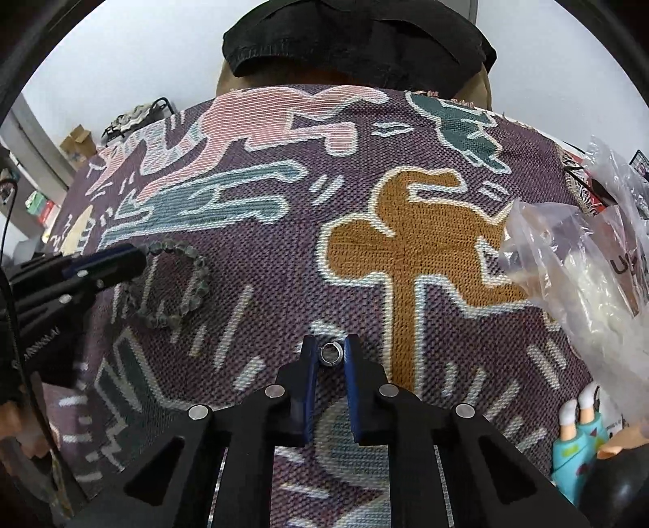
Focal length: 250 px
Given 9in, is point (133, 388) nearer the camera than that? yep
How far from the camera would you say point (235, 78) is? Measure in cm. 31.9cm
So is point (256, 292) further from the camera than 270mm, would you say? nope
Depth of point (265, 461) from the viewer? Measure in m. 0.047m
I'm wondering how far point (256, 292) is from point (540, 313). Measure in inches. 7.3in
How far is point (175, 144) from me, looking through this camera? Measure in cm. 23.4cm
